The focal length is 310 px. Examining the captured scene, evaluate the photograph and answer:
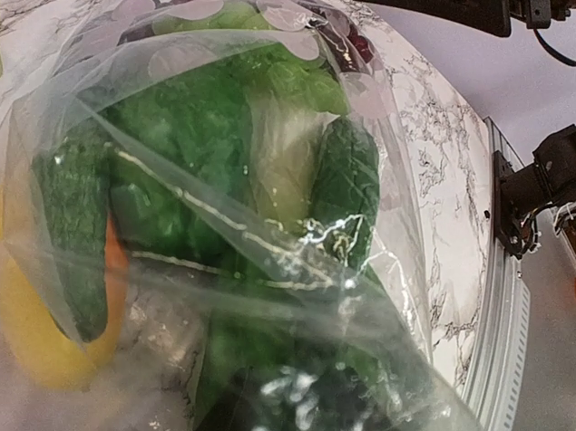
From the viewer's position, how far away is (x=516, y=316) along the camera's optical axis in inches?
11.27

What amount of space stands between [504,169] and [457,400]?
1.227ft

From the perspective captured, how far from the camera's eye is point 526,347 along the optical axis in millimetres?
277

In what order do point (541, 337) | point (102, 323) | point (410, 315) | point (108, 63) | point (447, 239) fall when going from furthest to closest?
point (541, 337)
point (447, 239)
point (410, 315)
point (108, 63)
point (102, 323)

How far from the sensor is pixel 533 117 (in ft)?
1.47

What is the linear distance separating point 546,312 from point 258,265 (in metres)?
0.48

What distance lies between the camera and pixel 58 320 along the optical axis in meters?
0.10

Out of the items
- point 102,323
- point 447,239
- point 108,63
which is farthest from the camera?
point 447,239

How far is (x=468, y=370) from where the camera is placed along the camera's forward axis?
21.7cm

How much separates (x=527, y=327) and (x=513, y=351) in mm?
60

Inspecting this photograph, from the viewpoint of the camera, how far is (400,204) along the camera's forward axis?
0.25 meters

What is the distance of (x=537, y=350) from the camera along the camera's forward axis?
0.951ft

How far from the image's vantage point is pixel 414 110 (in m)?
0.34

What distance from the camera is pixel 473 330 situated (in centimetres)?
23.8

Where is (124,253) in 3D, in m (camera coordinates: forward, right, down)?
(0.124, -0.073, 0.017)

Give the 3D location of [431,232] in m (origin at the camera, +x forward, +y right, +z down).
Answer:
(0.258, 0.130, 0.015)

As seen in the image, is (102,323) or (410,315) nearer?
(102,323)

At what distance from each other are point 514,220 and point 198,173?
41.2 cm

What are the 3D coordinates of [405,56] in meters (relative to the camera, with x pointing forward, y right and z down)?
(0.409, 0.180, -0.248)

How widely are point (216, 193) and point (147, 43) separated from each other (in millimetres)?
105

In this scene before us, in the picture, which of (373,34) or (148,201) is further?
(373,34)

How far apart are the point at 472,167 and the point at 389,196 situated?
204 millimetres

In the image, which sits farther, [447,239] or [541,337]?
[541,337]
